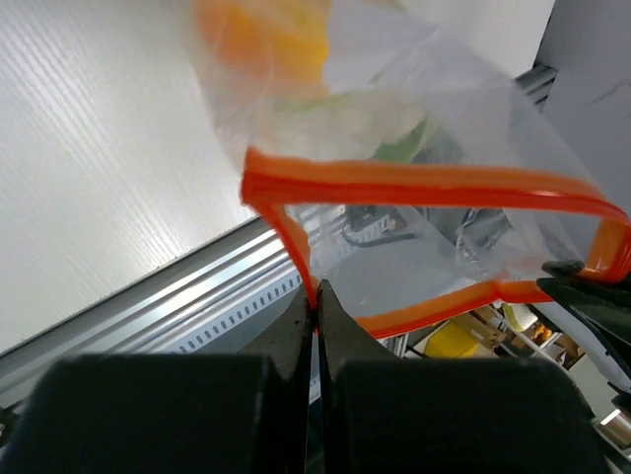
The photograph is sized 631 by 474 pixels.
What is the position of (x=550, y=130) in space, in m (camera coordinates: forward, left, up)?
(0.608, -0.374, 0.163)

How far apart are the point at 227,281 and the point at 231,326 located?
3.30 inches

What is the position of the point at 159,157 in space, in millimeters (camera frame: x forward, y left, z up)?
(297, 120, 59)

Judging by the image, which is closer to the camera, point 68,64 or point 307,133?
point 68,64

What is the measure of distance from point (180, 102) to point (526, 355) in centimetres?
410.7

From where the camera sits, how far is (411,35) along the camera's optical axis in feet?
1.183

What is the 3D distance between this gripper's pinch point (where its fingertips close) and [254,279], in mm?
320

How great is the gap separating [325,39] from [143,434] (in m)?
0.310

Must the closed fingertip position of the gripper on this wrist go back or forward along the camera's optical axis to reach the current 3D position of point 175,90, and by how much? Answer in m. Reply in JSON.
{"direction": "forward", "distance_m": 0.123}

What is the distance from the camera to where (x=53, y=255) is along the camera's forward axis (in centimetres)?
29.5

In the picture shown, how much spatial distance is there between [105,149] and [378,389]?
29.1 cm

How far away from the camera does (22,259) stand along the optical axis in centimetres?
28.2

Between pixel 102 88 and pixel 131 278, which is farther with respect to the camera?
pixel 131 278

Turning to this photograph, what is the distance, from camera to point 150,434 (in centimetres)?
3.1

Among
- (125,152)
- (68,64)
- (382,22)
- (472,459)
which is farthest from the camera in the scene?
(382,22)

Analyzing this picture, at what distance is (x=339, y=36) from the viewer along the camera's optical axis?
30.5cm

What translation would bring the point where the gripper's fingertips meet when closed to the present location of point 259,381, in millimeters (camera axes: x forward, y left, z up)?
(-109, 4, 2)

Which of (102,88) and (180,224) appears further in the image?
(180,224)

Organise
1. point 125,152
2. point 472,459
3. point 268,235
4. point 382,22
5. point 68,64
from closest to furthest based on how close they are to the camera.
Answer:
point 472,459
point 68,64
point 125,152
point 382,22
point 268,235

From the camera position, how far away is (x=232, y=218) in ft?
1.253

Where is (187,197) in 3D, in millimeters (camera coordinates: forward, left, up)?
(336, 111, 32)

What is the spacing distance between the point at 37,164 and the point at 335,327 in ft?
0.826

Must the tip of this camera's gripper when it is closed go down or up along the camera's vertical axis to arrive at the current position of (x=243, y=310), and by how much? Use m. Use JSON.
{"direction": "down", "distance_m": 0.078}

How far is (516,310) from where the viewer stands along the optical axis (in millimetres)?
1648

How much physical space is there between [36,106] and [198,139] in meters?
0.106

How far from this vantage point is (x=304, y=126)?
31.8 centimetres

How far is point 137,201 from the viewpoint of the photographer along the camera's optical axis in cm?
31.0
